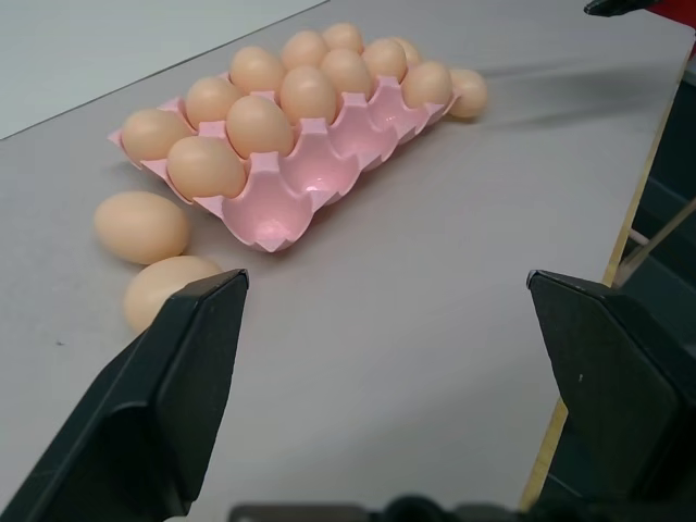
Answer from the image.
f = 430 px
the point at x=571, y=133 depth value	14.4 inches.
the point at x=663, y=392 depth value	2.4 inches.
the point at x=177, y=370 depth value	2.5 inches.
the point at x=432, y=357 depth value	8.5 inches.
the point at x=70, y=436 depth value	2.3 inches.
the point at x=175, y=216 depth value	9.0 inches.
